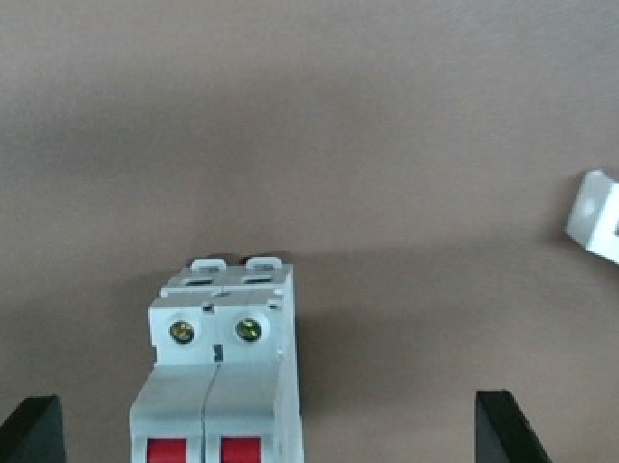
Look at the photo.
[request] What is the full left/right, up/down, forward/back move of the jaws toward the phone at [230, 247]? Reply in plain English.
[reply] This photo doesn't show any phone.
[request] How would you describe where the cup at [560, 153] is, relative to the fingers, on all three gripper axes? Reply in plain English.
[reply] I'd need a view that shows the cup, and this one doesn't.
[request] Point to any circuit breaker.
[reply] [212, 438]
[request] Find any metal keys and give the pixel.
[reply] I don't see any metal keys in this image.
